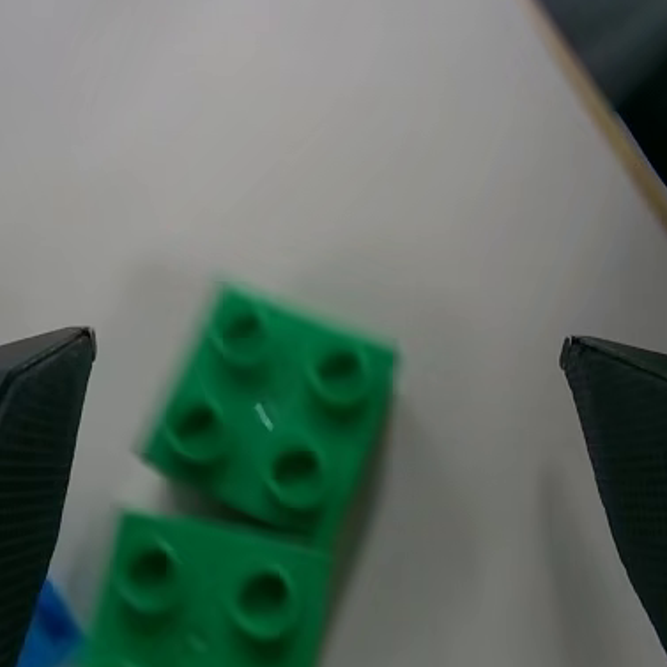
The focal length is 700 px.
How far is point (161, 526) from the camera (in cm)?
9.4
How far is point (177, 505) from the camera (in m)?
0.109
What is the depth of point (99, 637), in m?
0.090
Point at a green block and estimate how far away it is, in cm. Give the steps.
Pixel: (206, 636)
Edges: (97, 617), (313, 665)
Span in pixels = sqrt((313 - 97)^2 + (665 - 617)^2) = 221 px
Physical span: about 2.9 cm
Distance from the camera = focal length * physical span / span in pixels = 700 * 2.9 / 221 = 9.2 cm
